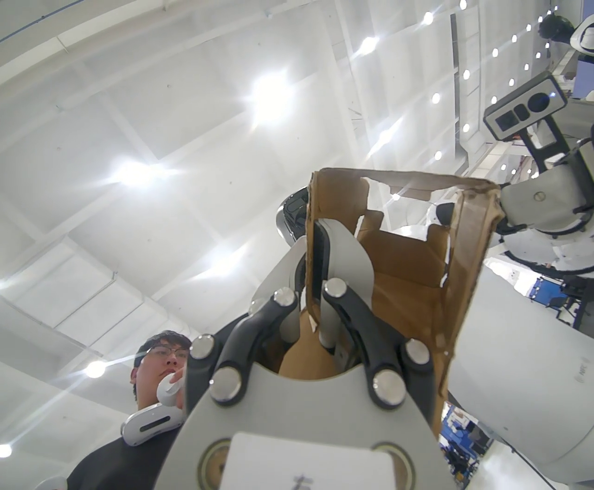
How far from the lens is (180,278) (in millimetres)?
4911

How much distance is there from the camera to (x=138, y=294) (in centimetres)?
476.6

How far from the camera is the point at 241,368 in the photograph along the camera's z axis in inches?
2.60

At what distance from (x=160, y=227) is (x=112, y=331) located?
2.925 meters

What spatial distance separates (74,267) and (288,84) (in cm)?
567.0

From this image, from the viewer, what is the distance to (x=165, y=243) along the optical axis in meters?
4.572

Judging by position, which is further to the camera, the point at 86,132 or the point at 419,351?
the point at 86,132

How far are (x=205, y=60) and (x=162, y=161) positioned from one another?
1.896 metres

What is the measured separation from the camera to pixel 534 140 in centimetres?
23.7

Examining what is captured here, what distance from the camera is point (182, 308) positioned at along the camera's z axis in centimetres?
526.1

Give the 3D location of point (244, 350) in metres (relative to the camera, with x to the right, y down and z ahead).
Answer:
(-0.020, 0.039, 0.071)

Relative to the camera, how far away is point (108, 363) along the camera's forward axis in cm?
472.0

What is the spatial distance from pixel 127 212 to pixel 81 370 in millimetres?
4018

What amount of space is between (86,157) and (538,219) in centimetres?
534.9

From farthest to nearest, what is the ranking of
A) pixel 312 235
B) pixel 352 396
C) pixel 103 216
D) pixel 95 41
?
pixel 103 216 > pixel 95 41 > pixel 312 235 > pixel 352 396

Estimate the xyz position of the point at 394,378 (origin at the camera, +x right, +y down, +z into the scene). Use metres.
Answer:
(0.025, 0.042, 0.063)

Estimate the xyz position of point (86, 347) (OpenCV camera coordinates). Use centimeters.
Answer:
(-513.1, 267.9, 458.3)

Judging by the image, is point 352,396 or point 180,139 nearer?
point 352,396

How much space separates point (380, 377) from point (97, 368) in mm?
7422

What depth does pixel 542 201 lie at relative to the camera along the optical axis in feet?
0.637

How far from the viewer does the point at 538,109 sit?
0.209 metres

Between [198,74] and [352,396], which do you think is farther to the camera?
[198,74]

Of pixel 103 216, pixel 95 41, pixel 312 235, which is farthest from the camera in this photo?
pixel 103 216
